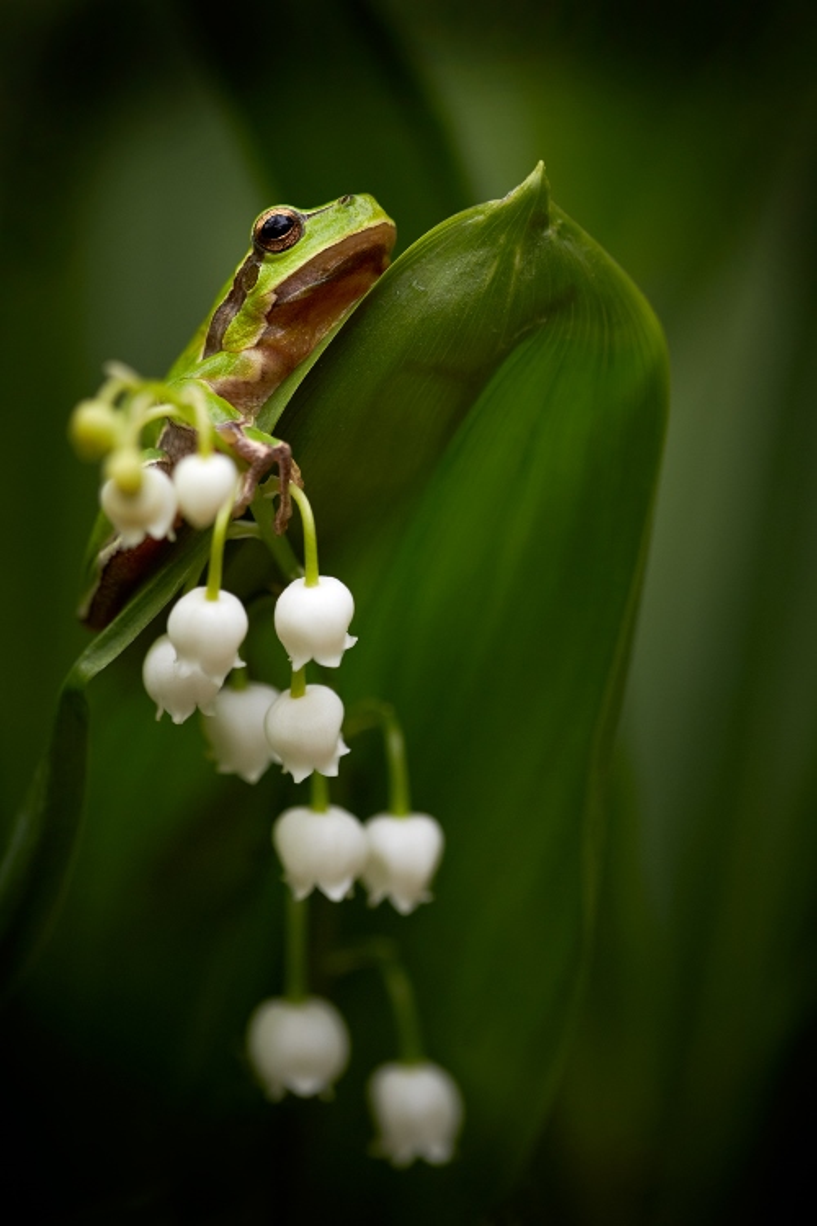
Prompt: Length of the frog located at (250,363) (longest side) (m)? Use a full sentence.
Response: The real-world length of the frog located at (250,363) comes to approximately 0.042 metres.

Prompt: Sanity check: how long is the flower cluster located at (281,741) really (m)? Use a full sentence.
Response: The real-world length of the flower cluster located at (281,741) comes to approximately 0.065 metres.

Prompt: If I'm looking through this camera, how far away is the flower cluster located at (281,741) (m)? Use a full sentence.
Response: The picture puts the flower cluster located at (281,741) at a depth of 0.122 metres.

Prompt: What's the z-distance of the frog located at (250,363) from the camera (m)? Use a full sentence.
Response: In camera coordinates, the frog located at (250,363) has a depth of 0.141 metres.

